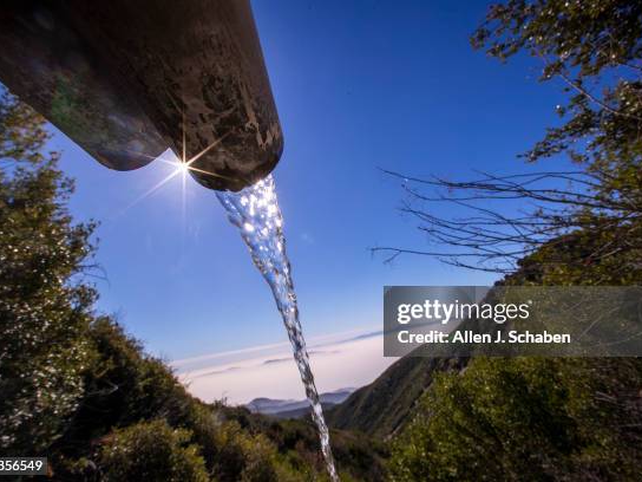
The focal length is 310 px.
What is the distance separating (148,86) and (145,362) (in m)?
15.9

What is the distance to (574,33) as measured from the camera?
3743 millimetres

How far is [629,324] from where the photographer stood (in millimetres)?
4798

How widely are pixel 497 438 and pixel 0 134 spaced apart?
14.3 meters

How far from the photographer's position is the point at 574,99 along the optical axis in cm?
394

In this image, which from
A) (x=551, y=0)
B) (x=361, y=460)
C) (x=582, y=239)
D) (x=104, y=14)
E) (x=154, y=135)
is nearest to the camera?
(x=104, y=14)

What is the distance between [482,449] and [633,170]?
9579 millimetres

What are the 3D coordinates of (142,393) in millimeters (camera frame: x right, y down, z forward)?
(-6744, 5744, 11560)

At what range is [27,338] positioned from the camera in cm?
547

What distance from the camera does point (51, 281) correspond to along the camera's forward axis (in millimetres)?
6581

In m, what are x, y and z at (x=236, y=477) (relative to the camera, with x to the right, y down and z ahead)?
(-3.02, 8.42, 10.98)

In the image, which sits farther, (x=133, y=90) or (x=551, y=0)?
(x=551, y=0)

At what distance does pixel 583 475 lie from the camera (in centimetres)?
654

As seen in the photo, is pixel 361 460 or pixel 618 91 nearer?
pixel 618 91

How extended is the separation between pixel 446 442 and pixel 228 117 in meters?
11.8

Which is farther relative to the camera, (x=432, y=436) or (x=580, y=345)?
(x=432, y=436)

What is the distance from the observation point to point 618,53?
9.34ft

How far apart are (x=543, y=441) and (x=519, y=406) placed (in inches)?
34.6

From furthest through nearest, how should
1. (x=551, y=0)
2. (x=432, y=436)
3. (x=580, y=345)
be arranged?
(x=432, y=436)
(x=580, y=345)
(x=551, y=0)

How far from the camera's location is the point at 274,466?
39.9ft

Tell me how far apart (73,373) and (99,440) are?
283 centimetres

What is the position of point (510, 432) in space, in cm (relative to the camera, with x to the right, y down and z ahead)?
(520, 527, 854)

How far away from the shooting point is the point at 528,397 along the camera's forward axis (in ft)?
29.4
